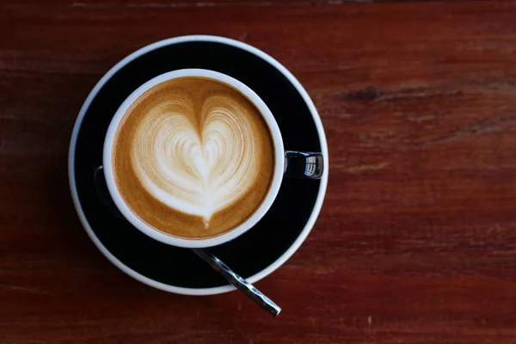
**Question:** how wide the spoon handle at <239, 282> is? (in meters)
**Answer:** approximately 0.006 m

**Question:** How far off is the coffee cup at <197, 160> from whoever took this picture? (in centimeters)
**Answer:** approximately 49.9 cm

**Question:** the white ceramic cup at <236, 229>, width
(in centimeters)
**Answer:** approximately 9.9 cm

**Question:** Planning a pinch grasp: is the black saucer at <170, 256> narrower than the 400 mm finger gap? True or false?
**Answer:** true

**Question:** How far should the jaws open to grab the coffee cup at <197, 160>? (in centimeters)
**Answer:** approximately 9.9 cm

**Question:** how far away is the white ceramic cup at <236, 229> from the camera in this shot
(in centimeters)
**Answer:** approximately 49.6 cm

